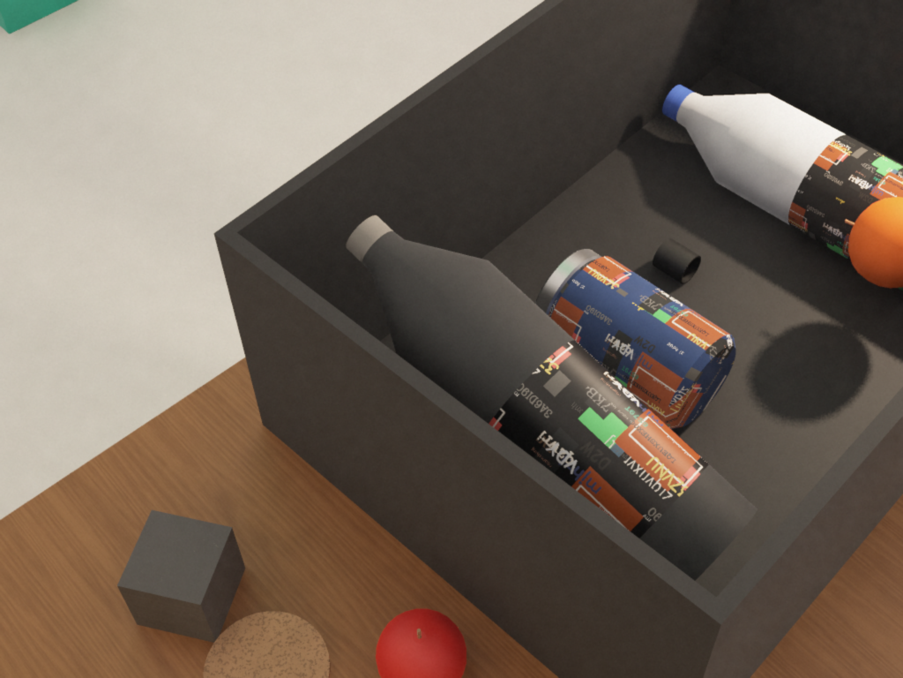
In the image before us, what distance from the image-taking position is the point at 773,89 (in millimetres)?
1188

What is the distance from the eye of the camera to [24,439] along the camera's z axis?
2.018 metres

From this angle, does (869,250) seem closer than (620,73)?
Yes

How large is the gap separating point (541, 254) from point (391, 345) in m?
0.160

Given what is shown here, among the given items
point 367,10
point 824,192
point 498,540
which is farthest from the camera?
point 367,10

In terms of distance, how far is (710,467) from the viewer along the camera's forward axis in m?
0.766

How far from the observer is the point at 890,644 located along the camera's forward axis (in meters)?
0.846

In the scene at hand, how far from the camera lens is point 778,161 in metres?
1.030

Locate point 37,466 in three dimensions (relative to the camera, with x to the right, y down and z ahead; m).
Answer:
(-0.667, 0.205, 1.984)

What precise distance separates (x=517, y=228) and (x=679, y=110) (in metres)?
0.182

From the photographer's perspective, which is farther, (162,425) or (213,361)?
(213,361)

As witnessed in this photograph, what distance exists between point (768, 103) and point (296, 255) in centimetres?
44.8

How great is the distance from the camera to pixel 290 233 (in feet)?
2.761

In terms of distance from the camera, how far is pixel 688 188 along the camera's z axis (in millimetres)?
1116

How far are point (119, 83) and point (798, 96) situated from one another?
68.98 inches

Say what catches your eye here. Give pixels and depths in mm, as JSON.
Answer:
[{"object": "bottle", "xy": [787, 161], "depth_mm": 1026}, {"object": "cube", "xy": [182, 576], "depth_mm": 824}]

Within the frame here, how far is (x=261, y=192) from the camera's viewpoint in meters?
2.355

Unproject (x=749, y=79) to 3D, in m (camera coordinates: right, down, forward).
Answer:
(0.291, -0.253, 1.203)
